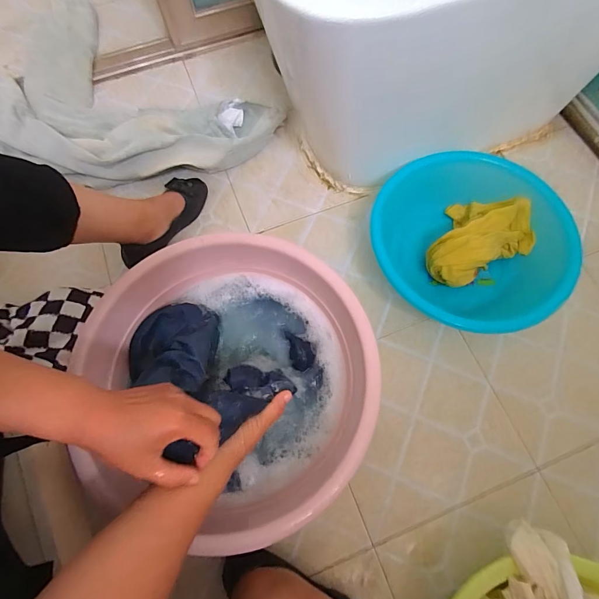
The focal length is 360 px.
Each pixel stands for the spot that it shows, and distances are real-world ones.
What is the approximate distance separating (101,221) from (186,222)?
0.635 feet

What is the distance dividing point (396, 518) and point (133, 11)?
1.391 metres

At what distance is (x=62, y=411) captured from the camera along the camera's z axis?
1.026ft

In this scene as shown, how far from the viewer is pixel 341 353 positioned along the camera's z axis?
569 mm

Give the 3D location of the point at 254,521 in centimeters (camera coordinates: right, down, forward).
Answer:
(-5.5, 26.8, 43.7)

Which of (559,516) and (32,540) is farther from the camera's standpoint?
(559,516)

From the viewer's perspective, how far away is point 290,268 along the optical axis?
0.564 metres

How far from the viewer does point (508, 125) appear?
0.768 meters

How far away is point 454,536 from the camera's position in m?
0.564

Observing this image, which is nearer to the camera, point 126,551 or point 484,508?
point 126,551

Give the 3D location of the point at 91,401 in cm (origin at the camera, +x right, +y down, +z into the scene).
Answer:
(-18.8, 9.2, 32.7)

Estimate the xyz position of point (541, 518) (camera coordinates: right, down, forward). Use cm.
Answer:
(38.5, 34.8, 57.4)

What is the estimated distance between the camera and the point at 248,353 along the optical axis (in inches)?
23.31

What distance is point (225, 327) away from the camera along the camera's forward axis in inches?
23.82

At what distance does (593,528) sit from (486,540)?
168mm

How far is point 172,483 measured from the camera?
1.131ft

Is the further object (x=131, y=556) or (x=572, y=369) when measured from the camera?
(x=572, y=369)

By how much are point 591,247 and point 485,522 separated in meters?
0.578

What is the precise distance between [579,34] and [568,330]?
0.503 m

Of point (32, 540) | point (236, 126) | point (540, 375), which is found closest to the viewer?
point (32, 540)

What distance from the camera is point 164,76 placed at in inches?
36.52

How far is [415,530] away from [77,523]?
1.578ft

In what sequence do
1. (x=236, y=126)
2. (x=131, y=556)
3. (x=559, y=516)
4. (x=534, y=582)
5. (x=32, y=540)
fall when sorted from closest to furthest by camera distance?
(x=131, y=556), (x=32, y=540), (x=534, y=582), (x=559, y=516), (x=236, y=126)
